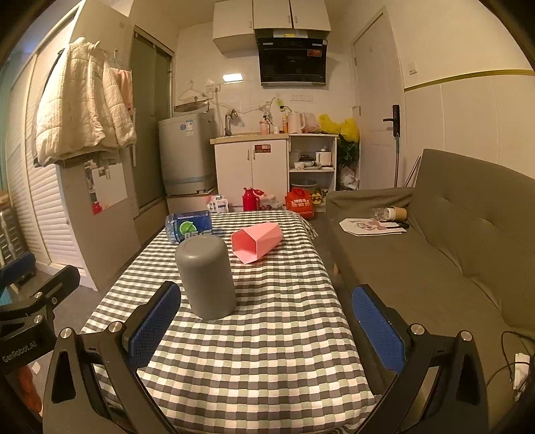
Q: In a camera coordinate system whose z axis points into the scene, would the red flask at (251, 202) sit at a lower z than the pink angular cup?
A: no
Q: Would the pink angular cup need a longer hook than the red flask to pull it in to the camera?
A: no
